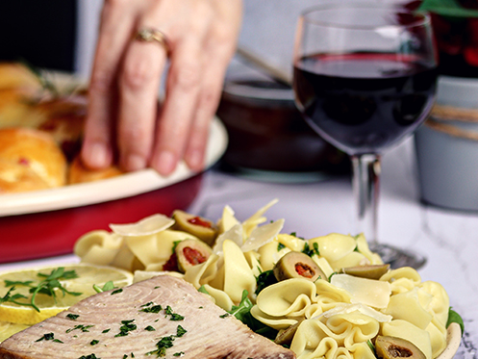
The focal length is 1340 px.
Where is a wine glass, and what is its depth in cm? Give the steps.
Pixel: (364, 92)
Edge pixels: (357, 4), (384, 262)
Size in the image = sqrt((384 - 357)^2 + (262 - 4)^2) = 259 px
Real size ≈ 15.8 cm
Depth = focal length * real size / size in the image = 1340 * 15.8 / 259 = 81.7 cm
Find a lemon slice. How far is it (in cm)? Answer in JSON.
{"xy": [49, 293], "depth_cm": 70.0}
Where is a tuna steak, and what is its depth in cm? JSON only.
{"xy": [149, 349], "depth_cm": 61.0}
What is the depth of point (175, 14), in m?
0.939
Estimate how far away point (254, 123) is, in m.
1.021
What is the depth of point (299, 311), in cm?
63.5
